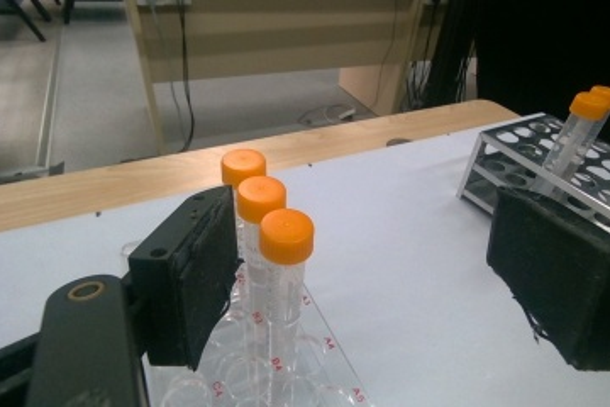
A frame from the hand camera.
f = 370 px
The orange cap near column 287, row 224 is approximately 0.8 inches in width.
